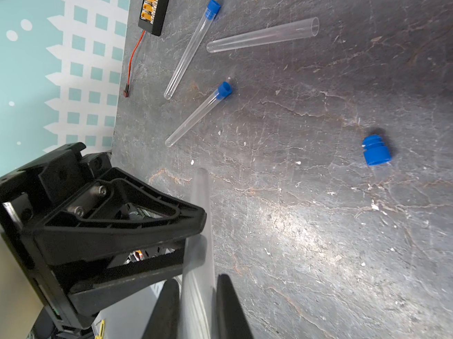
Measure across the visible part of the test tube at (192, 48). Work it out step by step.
Real size ≈ 16.3 cm
Endpoints: (167, 99), (216, 1)
Size in the image = √((216 - 167)² + (99 - 1)²) = 110 px
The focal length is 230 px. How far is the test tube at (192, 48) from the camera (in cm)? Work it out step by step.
Depth = focal length × real size / size in the image = 230 × 16.3 / 110 = 34.1 cm
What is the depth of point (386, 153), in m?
0.176
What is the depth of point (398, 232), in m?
0.179
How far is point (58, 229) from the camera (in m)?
0.114
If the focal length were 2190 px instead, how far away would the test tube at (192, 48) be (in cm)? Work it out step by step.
Depth = focal length × real size / size in the image = 2190 × 16.3 / 110 = 324.5 cm
